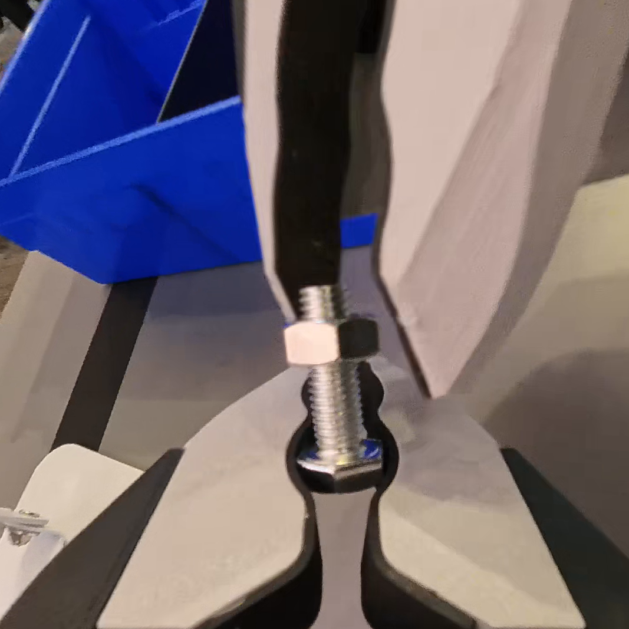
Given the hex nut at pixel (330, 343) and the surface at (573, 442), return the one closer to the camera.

hex nut at pixel (330, 343)

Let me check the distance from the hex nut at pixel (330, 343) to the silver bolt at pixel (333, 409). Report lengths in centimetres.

1.3

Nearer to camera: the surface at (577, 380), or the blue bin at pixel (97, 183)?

surface at (577, 380)

